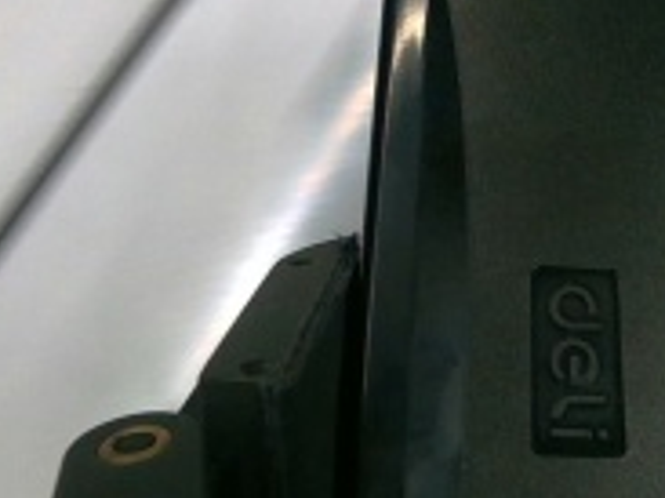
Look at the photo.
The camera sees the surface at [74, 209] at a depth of 13 centimeters.
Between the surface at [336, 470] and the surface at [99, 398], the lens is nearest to the surface at [336, 470].
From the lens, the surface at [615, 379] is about 7 centimeters away.
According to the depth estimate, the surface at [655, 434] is 7 centimeters from the camera.
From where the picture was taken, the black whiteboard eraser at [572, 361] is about 8 centimeters away.
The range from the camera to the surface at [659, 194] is 8 centimeters.
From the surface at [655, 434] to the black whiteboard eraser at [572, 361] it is 1 centimeter.
